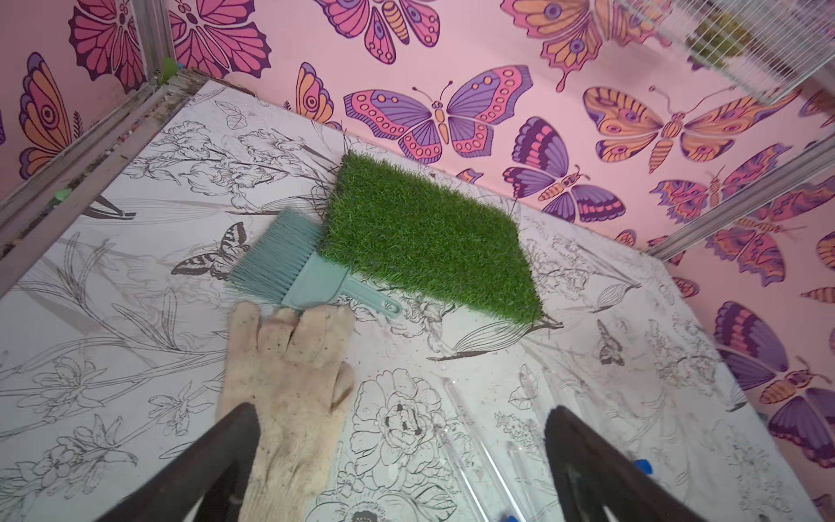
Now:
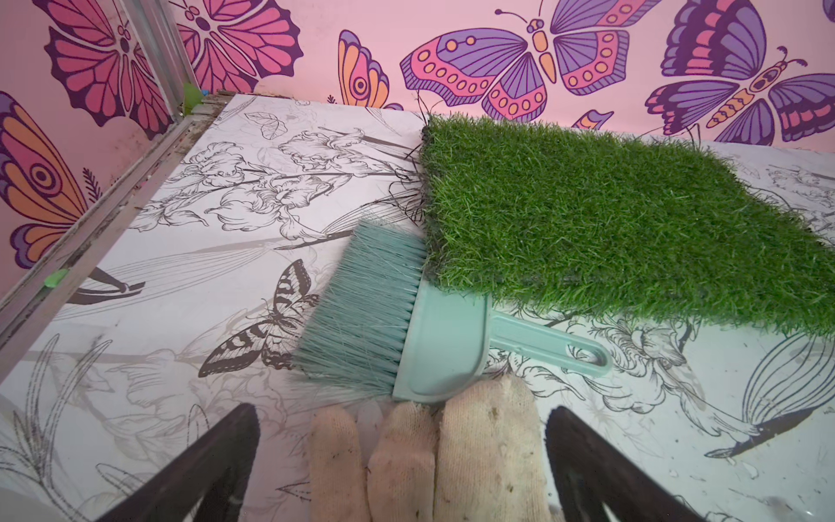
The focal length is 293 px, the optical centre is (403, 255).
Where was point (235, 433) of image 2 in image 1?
on the gripper
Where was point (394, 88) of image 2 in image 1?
[337, 112]
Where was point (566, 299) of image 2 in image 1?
[388, 277]
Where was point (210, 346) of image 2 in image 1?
[178, 259]
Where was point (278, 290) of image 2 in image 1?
[224, 237]
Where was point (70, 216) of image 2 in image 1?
[58, 146]
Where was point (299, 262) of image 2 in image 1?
[240, 224]
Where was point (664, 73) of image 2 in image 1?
[513, 159]
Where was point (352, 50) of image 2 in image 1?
[309, 77]
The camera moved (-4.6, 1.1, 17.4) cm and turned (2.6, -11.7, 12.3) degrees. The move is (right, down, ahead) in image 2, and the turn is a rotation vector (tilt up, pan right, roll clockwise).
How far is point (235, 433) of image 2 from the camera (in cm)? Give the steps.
Same point in image 1: it moves with the camera, so can't triangulate
Depth by eye ≈ 7.7 cm
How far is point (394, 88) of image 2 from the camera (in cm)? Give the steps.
Same point in image 1: (337, 112)
Lens distortion: small, but non-square pixels can throw off triangulation
Depth by eye ≈ 41.4 cm
